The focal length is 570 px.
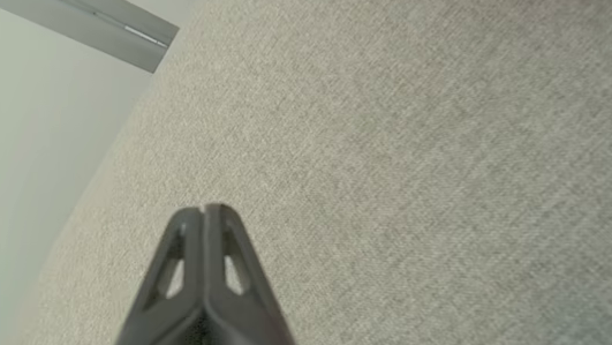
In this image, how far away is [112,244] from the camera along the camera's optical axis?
1.119 ft

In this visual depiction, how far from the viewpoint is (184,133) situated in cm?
31.4

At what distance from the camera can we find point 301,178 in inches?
8.97

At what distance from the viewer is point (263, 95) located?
0.266 meters

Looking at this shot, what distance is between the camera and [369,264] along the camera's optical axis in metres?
0.192

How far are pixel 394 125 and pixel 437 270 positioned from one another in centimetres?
5.3

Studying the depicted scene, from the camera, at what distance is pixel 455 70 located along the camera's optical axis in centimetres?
19.3

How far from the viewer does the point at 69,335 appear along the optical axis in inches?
13.77

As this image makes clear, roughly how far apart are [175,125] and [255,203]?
0.108 meters

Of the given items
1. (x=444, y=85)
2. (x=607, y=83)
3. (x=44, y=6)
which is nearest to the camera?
(x=607, y=83)

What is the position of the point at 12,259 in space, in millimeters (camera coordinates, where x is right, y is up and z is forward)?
(-426, -129, 766)

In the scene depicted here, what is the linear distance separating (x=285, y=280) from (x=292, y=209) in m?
0.028

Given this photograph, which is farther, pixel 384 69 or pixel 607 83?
pixel 384 69

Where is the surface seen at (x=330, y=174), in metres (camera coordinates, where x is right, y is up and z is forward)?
(0.009, -0.001, 0.217)

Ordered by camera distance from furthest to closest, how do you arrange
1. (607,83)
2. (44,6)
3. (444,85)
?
(44,6)
(444,85)
(607,83)

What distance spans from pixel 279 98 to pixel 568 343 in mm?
149

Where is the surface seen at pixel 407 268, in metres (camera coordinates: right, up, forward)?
(0.030, -0.029, 0.182)

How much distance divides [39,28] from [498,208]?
0.585m

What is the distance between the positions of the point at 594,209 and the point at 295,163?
0.109m

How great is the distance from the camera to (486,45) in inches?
7.40

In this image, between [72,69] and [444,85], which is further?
[72,69]

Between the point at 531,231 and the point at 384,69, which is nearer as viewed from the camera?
the point at 531,231

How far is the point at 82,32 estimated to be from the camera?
2.050ft
